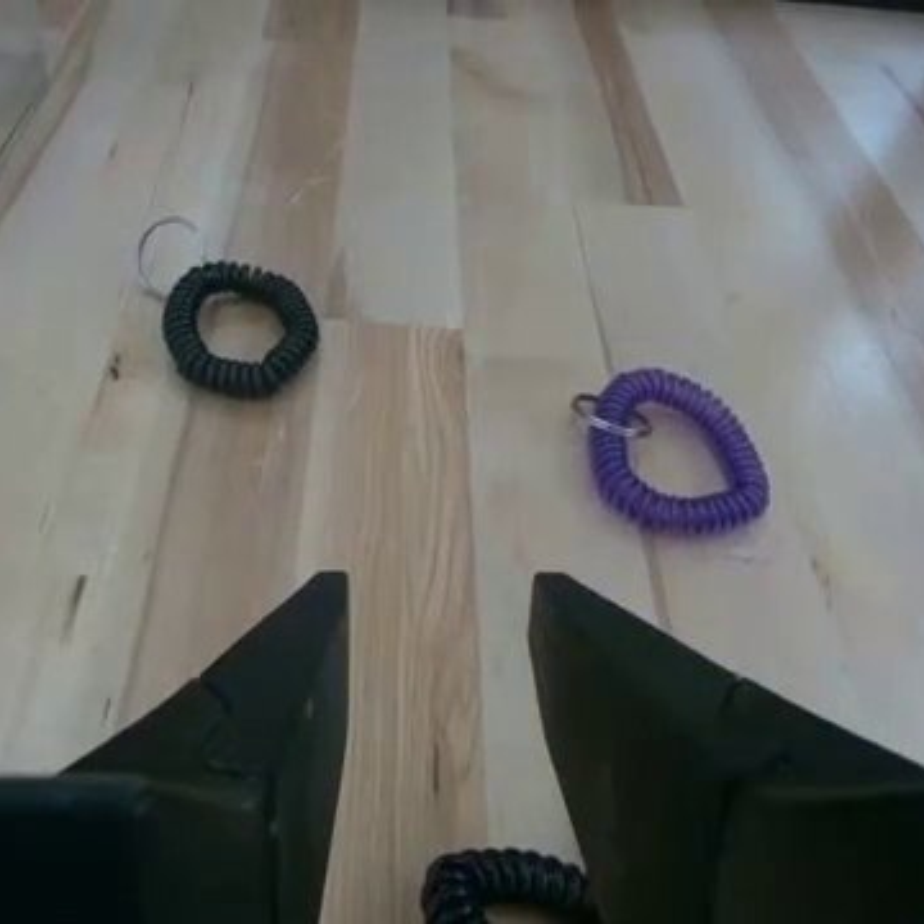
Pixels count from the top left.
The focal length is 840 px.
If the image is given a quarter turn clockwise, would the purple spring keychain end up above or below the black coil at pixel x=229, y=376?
Below.
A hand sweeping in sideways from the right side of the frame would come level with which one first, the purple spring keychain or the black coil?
The purple spring keychain.
